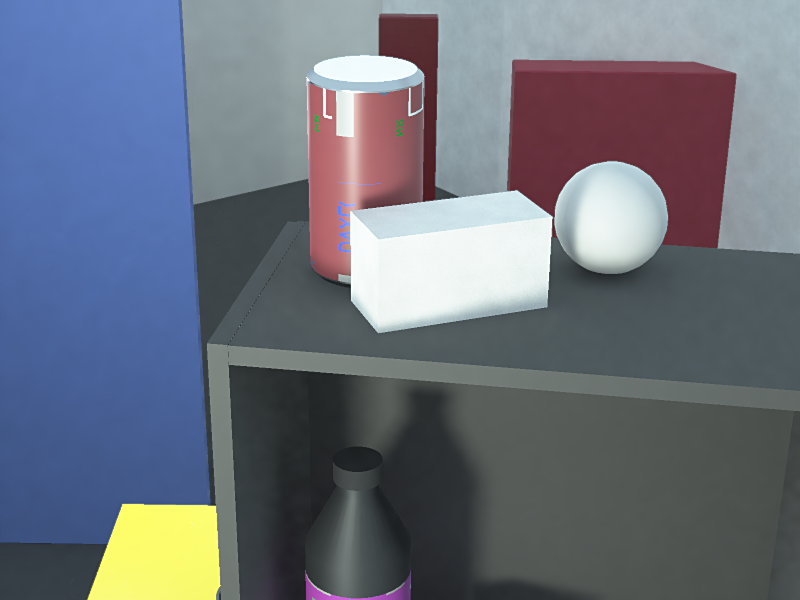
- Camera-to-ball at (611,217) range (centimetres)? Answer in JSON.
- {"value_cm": 77.4}
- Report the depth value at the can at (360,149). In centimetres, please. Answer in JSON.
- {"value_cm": 75.3}
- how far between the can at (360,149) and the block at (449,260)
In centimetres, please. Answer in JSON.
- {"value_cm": 8.0}
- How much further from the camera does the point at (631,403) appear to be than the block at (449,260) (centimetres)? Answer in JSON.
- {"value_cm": 16.6}
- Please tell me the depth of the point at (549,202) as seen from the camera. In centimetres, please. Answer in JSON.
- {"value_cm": 415.8}
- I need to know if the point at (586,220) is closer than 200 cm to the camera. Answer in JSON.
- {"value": true}
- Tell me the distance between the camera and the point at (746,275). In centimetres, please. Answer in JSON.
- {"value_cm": 81.4}
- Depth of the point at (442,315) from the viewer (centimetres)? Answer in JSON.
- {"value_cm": 74.8}
